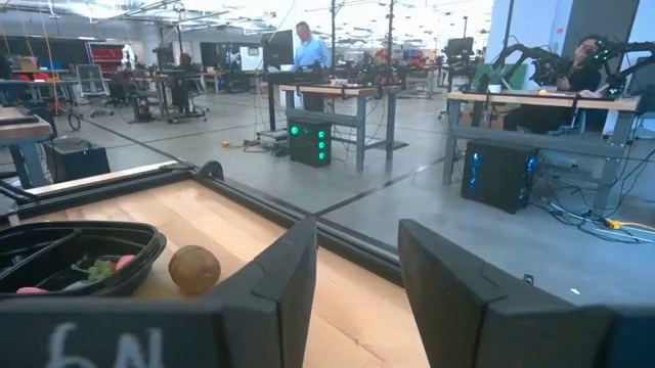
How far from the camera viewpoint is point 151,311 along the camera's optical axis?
3.4cm

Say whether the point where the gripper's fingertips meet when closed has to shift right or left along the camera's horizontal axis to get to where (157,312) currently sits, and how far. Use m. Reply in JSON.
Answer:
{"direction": "left", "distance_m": 0.028}

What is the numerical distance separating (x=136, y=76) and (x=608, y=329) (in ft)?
19.32

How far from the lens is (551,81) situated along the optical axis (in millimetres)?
2265

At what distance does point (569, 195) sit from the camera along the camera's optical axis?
2838 mm

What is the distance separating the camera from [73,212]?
62.0 cm

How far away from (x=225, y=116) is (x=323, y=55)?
2.43 m

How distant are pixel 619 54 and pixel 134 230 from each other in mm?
2970

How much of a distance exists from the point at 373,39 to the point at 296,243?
4728mm

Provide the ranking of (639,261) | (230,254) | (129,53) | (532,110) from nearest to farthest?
(230,254) → (639,261) → (532,110) → (129,53)

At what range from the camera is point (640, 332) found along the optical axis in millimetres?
34

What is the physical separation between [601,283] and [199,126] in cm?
489.2

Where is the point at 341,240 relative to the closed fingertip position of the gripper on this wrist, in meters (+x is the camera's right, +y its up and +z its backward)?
(0.012, -0.066, -0.374)

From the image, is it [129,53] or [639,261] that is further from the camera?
[129,53]

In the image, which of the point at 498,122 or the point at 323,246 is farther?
the point at 498,122

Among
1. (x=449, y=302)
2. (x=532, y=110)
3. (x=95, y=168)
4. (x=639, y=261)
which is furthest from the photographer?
(x=95, y=168)

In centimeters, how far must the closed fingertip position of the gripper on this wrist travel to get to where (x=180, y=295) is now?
35.0

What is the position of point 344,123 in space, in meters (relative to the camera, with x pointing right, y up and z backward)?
(0.188, 0.616, -3.405)

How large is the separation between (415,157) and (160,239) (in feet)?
11.93

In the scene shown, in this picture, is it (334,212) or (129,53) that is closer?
(334,212)

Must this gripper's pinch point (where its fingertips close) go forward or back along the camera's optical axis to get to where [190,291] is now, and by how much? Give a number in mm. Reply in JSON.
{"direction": "forward", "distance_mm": 278}

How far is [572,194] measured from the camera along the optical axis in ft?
9.31

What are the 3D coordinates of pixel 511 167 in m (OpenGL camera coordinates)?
(1.378, 0.118, -2.444)

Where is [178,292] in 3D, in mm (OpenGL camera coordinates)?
(-175, -131, -390)

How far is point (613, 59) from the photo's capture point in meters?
2.25

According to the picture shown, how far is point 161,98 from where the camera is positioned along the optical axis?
504.7 centimetres

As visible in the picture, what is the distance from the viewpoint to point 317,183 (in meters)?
3.05
